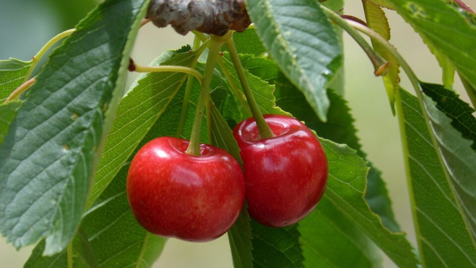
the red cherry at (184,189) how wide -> 2.2 cm
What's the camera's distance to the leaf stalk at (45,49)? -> 20.1 cm
